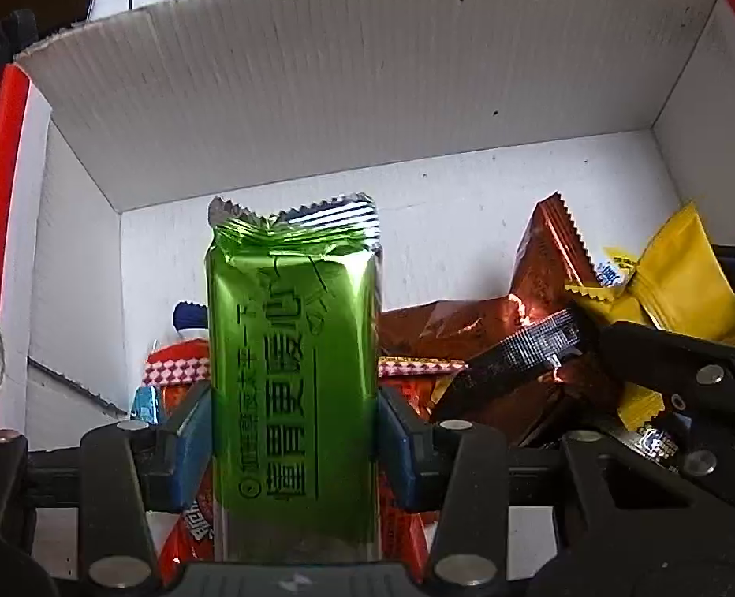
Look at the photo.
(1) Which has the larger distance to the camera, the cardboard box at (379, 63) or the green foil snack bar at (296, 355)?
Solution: cardboard box
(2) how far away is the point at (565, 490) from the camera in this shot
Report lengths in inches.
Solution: 3.5
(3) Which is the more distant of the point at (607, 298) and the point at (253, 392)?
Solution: point at (607, 298)
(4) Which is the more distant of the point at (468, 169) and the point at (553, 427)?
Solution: point at (468, 169)
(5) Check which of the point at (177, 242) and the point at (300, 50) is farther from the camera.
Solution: point at (177, 242)
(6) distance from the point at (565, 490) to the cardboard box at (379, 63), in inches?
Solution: 6.9
